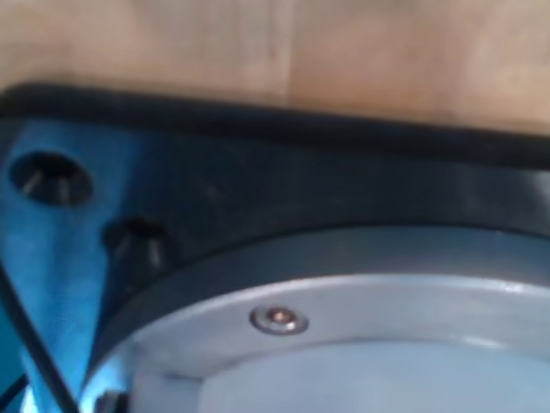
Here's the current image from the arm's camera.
### distance from the surface at 103,132 to the black mounting plate at 380,178? Report lengths in cm. Roughly is fine.
4 cm.

### How far away from the viewer does the black mounting plate at 380,178 sit? Report lengths in cm. Roughly is fine.
13 cm.

### The surface at 424,170 — depth? Report lengths in cm. Roughly is fine.
13 cm.

### What's the range from the camera to the surface at 103,132? Report lengths in cm. Roughly is fine.
13 cm.

